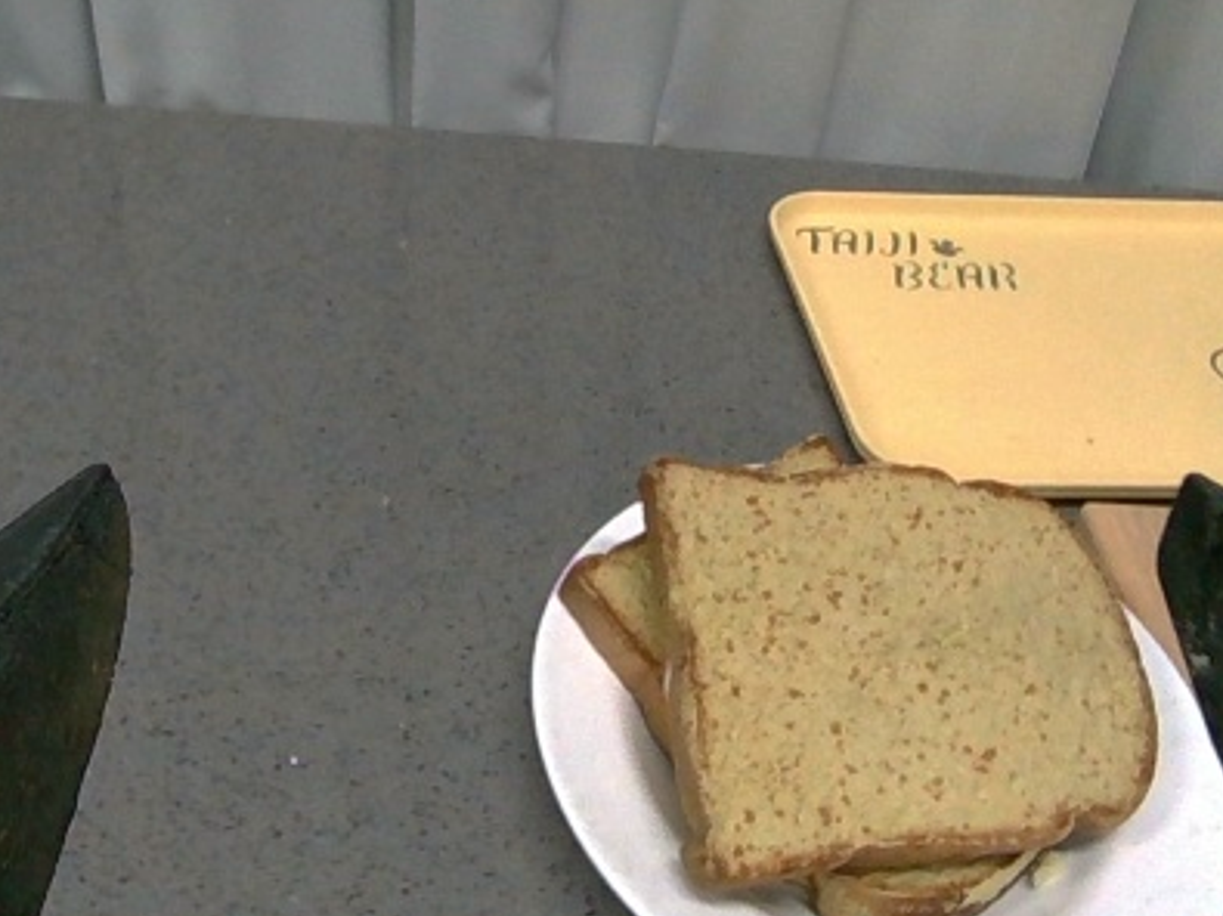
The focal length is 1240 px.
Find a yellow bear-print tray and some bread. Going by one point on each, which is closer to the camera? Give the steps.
Yellow bear-print tray: pixel (1051, 345), depth ≈ 59.0 cm
Bread: pixel (905, 669), depth ≈ 34.1 cm
Depths: 34.1 < 59.0
Answer: bread
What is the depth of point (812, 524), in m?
0.36
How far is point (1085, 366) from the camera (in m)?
0.58
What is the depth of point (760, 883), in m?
0.31
